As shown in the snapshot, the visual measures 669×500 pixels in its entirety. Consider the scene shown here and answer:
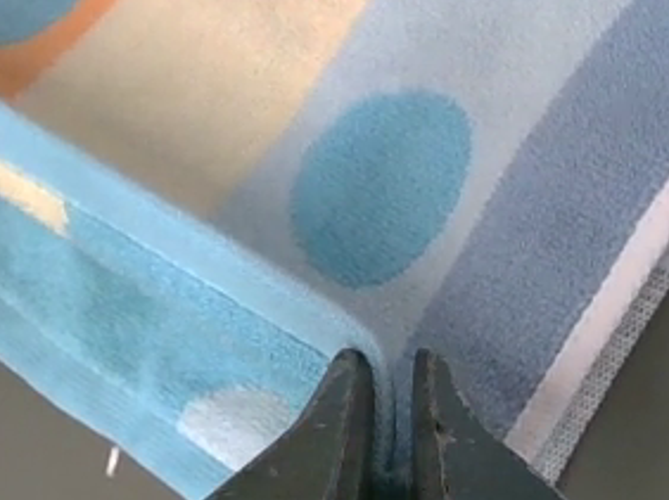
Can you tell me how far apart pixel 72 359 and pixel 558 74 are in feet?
0.475

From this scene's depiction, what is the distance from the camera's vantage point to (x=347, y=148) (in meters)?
0.217

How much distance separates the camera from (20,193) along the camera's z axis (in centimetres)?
19.5

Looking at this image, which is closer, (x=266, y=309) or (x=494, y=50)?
(x=266, y=309)

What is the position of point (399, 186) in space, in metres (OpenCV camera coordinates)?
(0.015, -0.015, 0.211)

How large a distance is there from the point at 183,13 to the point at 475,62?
0.079 m

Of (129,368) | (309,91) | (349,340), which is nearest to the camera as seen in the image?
(349,340)

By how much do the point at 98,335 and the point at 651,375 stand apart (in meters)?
0.139

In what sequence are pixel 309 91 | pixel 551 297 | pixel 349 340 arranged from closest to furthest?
1. pixel 349 340
2. pixel 551 297
3. pixel 309 91

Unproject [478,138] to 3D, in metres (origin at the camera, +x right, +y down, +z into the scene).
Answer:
(0.032, -0.025, 0.206)

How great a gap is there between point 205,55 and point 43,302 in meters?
0.079

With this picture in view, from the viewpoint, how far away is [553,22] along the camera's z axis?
0.667 ft

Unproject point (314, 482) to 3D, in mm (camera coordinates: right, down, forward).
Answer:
(-2, 23, 93)

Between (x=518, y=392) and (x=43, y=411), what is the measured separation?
0.133 metres

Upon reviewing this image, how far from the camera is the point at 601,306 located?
0.626 ft

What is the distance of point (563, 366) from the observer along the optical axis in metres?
0.192

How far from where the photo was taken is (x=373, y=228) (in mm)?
211

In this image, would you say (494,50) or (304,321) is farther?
(494,50)

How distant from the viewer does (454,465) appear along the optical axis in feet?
0.315

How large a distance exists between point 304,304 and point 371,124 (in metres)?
0.072

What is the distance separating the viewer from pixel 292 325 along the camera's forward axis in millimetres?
160

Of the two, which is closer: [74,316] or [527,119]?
[527,119]

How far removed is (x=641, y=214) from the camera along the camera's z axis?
19.1 centimetres
